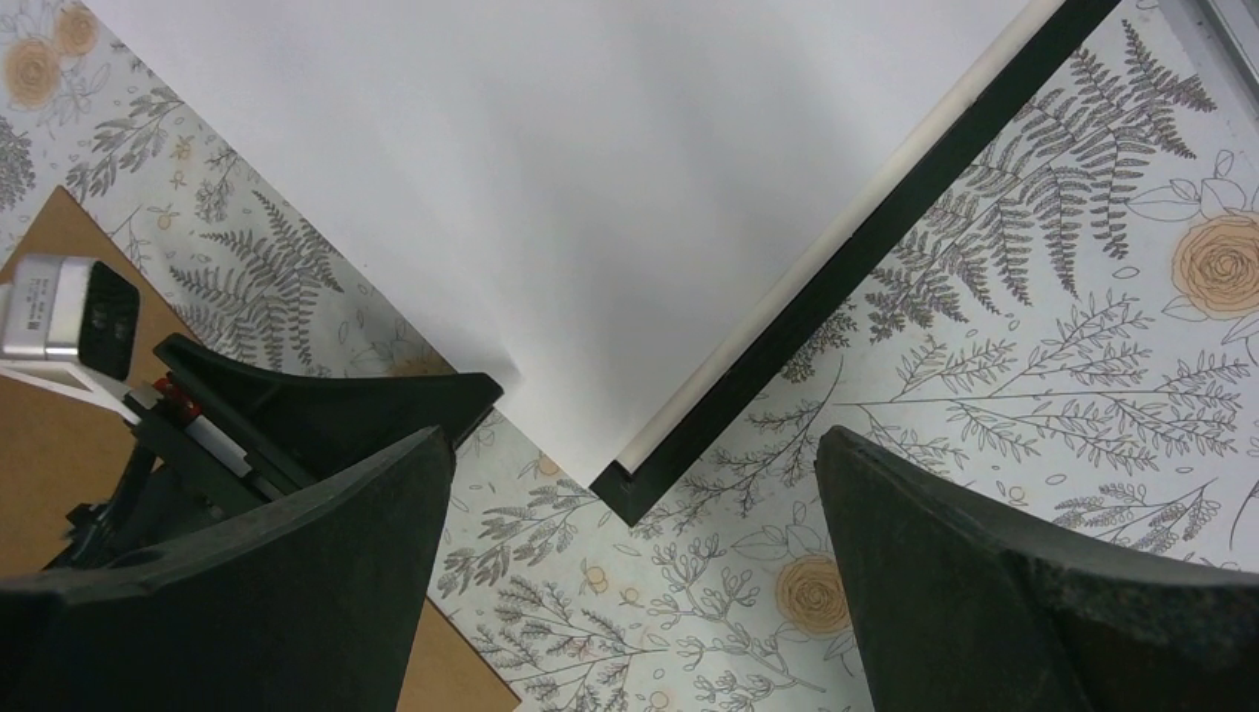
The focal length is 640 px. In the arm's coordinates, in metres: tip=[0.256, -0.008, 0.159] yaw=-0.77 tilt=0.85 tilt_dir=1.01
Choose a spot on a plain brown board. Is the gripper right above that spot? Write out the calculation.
Plain brown board: pixel (63, 438)
Going straight down, the gripper lands at: (709, 387)
Gap right in the image ≈ -0.397 m
Gap up in the image ≈ -0.038 m
Image right, in the arm's axes = (cos(yaw), sin(yaw)) = (cos(-0.77), sin(-0.77)) = (0.718, -0.696)
Image up, in the arm's axes = (-sin(yaw), cos(yaw)) = (0.696, 0.718)
Move = gap right × image right + gap up × image up = -0.397 × (0.718, -0.696) + (-0.038) × (0.696, 0.718) = (-0.311, 0.249) m
Goal = tip + move = (0.256, -0.008) + (-0.311, 0.249) = (-0.055, 0.241) m
Length of the move = √((-0.311)² + 0.249²) = 0.398 m
Lined up (within 0.02 m)? 0.398 ≥ 0.02, so no
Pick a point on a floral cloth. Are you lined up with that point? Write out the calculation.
Floral cloth: pixel (1034, 355)
Going straight down, the gripper lands at: (709, 387)
Gap right in the image ≈ 0.137 m
Gap up in the image ≈ 0.014 m
Image right, in the arm's axes = (cos(yaw), sin(yaw)) = (cos(-0.77), sin(-0.77)) = (0.718, -0.696)
Image up, in the arm's axes = (-sin(yaw), cos(yaw)) = (0.696, 0.718)
Move = gap right × image right + gap up × image up = 0.137 × (0.718, -0.696) + 0.014 × (0.696, 0.718) = (0.108, -0.085) m
Goal = tip + move = (0.256, -0.008) + (0.108, -0.085) = (0.364, -0.093) m
Length of the move = √(0.108² + (-0.085)²) = 0.137 m
Lined up (within 0.02 m)? 0.137 ≥ 0.02, so no
